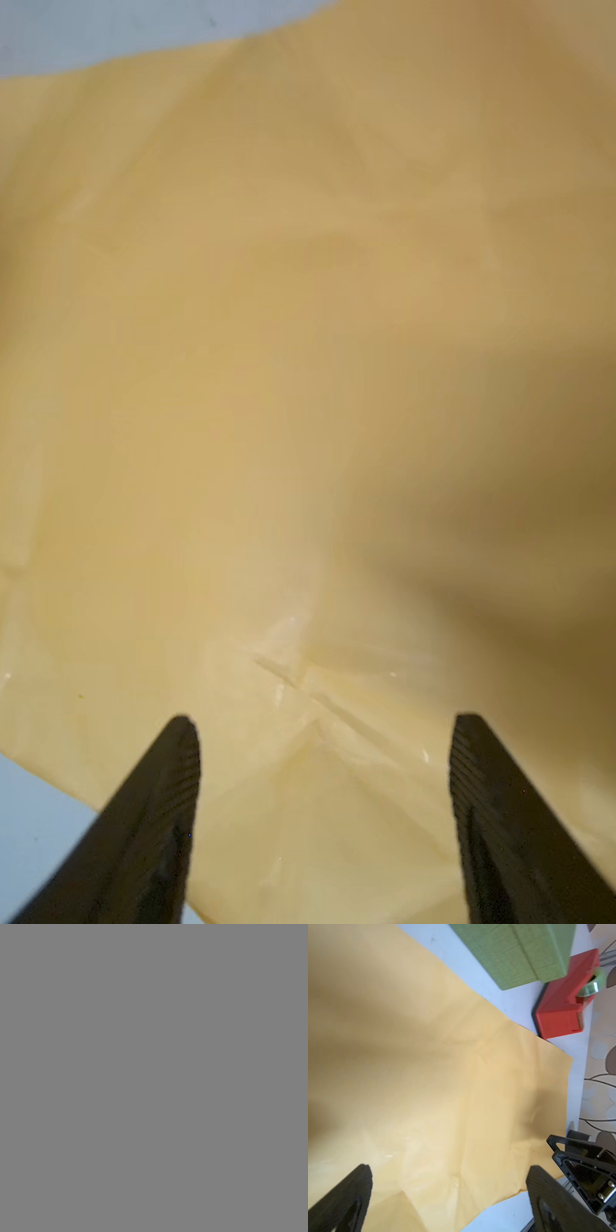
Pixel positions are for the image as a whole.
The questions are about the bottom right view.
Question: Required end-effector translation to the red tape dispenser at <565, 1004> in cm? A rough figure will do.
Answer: Right: 18cm / up: 6cm / forward: 22cm.

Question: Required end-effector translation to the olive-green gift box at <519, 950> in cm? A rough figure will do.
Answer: Right: 7cm / up: 12cm / forward: 14cm.

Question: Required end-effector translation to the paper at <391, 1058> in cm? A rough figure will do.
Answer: Left: 5cm / up: 4cm / forward: 7cm.

